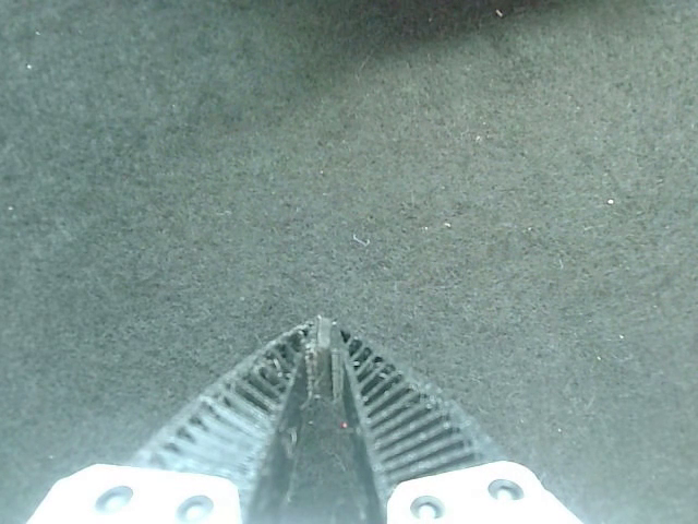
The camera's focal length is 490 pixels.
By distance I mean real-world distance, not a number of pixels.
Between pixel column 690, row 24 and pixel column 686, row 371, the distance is 10.4 cm.
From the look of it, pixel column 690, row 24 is 14.9 cm from the camera.
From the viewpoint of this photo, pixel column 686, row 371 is 14.2 cm away.
